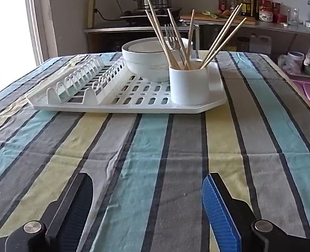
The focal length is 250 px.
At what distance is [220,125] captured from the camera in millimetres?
367

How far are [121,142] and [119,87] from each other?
7.78 inches

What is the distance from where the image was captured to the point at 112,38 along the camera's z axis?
1638mm

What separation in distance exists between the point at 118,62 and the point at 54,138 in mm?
341

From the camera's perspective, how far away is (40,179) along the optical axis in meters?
0.275

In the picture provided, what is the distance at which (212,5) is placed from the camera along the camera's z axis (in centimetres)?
158.8

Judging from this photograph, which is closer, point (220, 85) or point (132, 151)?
point (132, 151)

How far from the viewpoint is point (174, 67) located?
0.404m

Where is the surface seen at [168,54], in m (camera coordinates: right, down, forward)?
(0.024, -0.124, 0.412)

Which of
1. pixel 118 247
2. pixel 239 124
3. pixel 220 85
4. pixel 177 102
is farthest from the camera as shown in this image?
pixel 220 85

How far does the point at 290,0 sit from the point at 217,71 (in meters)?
1.373

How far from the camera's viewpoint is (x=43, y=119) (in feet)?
1.353

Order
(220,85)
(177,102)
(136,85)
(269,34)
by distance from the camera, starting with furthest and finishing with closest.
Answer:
(269,34), (136,85), (220,85), (177,102)

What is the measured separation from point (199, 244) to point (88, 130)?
24.4cm

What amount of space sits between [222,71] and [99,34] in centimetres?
130.0

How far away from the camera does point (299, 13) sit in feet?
4.490

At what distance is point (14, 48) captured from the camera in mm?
1406

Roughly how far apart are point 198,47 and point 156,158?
1.204 meters

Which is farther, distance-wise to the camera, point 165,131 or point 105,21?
point 105,21

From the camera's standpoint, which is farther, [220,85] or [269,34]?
[269,34]

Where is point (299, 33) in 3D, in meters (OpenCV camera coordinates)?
(0.787, -0.490, 1.088)

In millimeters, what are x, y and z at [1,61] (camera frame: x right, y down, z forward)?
(-1914, -786, 2566)

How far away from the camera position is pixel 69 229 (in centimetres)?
8.2
